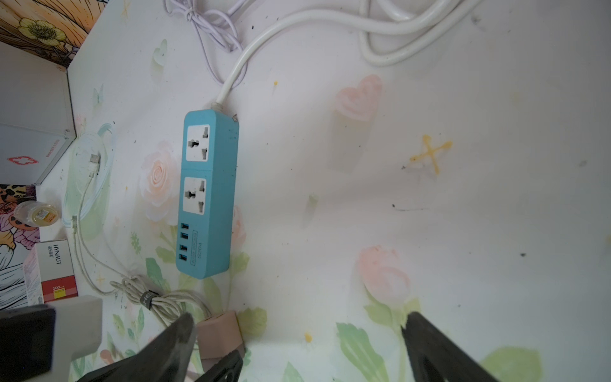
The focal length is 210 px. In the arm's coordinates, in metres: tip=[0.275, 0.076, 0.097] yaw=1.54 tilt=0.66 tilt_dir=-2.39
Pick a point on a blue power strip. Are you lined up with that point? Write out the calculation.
Blue power strip: pixel (211, 129)
Spot straight below the gripper: (354, 265)
Offset right in the image: about -0.134 m
Offset up in the image: about 0.112 m
Image right, in the arm's axes = (cos(yaw), sin(yaw)) = (cos(1.54), sin(1.54)) = (0.031, 1.000)
Image up, in the arm's axes = (-sin(yaw), cos(yaw)) = (-1.000, 0.031)
Move = offset right * image right + offset up * image up = -0.134 * (0.031, 1.000) + 0.112 * (-1.000, 0.031) = (-0.116, -0.131) m
Goal = tip + move = (0.275, 0.076) + (-0.116, -0.131) = (0.159, -0.055) m
Length of the move = sqrt((-0.116)^2 + (-0.131)^2) = 0.175 m
Lined up (within 0.02 m)? 0.175 >= 0.02, so no
